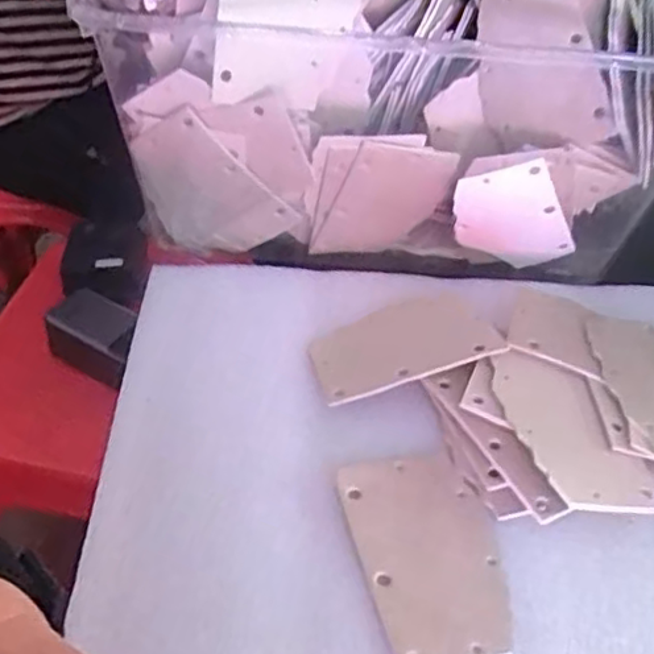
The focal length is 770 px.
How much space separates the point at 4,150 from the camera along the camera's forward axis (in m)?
0.901

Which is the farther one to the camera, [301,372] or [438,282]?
[438,282]

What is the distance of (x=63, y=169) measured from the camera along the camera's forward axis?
0.917 meters

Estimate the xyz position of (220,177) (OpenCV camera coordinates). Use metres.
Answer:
(-0.053, -0.074, 0.380)

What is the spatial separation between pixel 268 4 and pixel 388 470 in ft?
0.722

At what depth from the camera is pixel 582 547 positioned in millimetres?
314

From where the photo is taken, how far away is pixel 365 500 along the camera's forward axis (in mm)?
317

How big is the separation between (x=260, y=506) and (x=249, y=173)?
16.2 centimetres

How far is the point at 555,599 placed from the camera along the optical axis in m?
0.299

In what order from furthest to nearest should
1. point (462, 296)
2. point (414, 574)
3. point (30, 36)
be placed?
point (30, 36) > point (462, 296) > point (414, 574)

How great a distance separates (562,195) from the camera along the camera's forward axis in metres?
0.390

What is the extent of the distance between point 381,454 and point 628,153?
19.0cm

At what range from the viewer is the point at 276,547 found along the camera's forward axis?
30.6cm

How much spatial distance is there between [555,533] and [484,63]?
22.1 cm

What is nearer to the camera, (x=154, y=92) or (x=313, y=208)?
(x=154, y=92)

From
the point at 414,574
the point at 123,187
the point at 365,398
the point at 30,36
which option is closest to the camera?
the point at 414,574

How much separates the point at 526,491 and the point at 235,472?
119 mm

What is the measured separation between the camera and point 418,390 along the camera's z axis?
0.354 meters

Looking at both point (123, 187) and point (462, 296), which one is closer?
point (462, 296)

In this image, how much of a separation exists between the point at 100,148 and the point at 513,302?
0.656 meters

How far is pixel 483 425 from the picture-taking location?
0.330 metres

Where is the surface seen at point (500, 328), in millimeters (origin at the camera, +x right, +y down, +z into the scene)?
(81, 1, 364)

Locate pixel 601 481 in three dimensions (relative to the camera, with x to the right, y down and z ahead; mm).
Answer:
(110, 62, 313)
